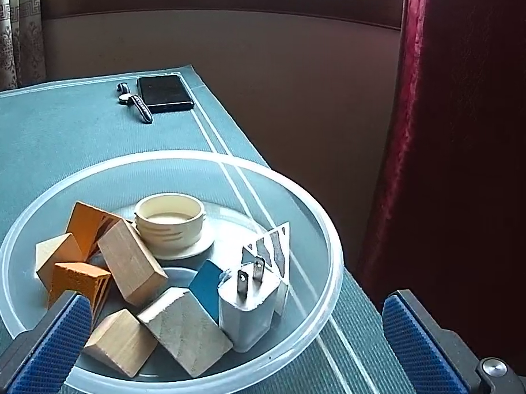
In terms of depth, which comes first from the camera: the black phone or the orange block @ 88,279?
The orange block
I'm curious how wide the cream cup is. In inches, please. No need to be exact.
2 inches
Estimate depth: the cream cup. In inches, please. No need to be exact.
9 inches
